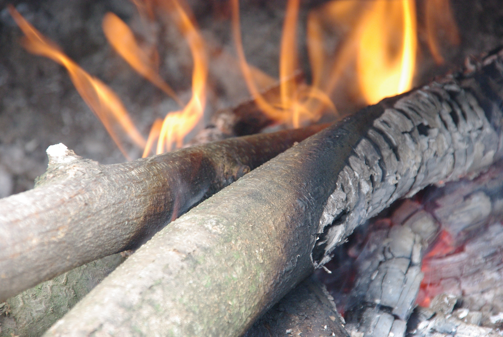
The range from the camera to the knot on branch @ (60, 154) is 25.9 cm.
The estimated depth of the spot at pixel (138, 274) from the camera is 22.8 cm.
Of the spot at pixel (296, 210) and the spot at pixel (410, 288), nearest the camera position is the spot at pixel (296, 210).
The estimated depth of the spot at pixel (429, 126) from the camera is 37.4 cm.
